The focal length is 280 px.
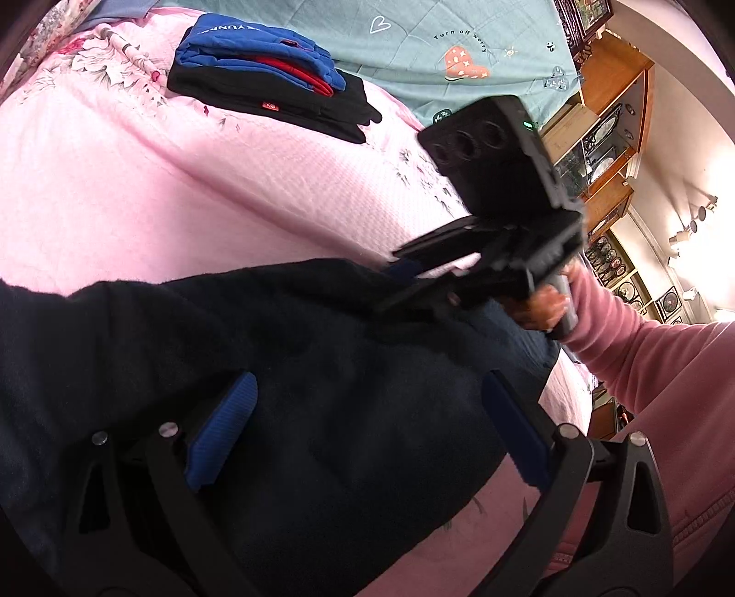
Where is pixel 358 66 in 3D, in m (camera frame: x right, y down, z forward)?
(-0.018, -0.474, 0.454)

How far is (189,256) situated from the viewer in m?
0.125

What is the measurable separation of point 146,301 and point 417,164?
483mm

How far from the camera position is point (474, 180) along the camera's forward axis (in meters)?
0.176

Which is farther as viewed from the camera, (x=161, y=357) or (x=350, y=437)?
(x=350, y=437)

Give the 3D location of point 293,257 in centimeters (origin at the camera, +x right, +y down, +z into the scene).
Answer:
(-4.6, -2.1, 17.1)

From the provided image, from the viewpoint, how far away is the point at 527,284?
0.109m

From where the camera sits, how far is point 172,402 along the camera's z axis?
9.1cm

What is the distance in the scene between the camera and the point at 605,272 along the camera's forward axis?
2.783 m

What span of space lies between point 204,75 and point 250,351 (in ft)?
0.851

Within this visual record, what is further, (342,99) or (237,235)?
(342,99)

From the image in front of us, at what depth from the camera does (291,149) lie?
0.789 ft

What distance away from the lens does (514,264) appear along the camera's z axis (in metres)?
0.112

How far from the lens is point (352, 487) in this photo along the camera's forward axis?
11.0 cm

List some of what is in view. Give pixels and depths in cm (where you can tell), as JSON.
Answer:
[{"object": "pink bedspread", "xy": [137, 193], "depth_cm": 11.7}, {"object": "teal quilt", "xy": [413, 41]}]

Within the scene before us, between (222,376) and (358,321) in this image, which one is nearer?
(222,376)

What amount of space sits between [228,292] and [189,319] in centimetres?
2.5

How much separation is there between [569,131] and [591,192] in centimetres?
104.9
